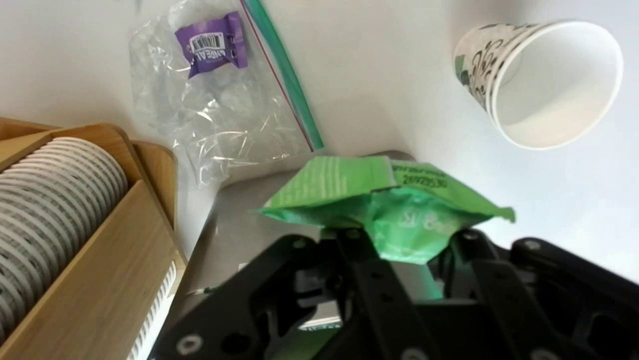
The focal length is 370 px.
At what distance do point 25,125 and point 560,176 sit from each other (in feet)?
1.889

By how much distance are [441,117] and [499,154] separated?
8.4 centimetres

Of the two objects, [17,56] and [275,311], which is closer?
[275,311]

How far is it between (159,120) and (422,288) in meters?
0.293

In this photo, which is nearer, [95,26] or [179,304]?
[179,304]

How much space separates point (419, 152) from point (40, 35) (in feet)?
1.259

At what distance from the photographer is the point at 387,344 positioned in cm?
7.2

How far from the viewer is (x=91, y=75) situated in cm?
35.2

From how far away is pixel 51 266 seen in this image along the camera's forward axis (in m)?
0.260

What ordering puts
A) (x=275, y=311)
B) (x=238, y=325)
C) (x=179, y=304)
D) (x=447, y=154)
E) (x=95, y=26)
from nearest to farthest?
(x=238, y=325) < (x=275, y=311) < (x=179, y=304) < (x=95, y=26) < (x=447, y=154)

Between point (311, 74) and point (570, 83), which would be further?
point (311, 74)

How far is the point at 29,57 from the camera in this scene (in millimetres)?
343

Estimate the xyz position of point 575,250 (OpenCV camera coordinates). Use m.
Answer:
(0.332, 0.091, 0.480)

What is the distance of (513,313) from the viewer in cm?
8.3

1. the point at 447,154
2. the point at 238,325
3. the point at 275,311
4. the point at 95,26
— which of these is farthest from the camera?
the point at 447,154

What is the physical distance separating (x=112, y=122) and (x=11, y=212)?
0.489ft

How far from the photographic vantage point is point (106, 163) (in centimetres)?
34.5

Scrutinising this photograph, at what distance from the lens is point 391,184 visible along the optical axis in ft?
0.441

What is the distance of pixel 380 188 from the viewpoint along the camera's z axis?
0.133 meters

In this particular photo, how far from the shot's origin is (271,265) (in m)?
0.108

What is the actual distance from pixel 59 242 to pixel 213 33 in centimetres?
20.8

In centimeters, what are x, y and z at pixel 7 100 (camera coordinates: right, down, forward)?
(-30.9, -7.9, 36.1)

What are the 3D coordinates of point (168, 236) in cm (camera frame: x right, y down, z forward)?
(-16.7, 6.0, 40.1)
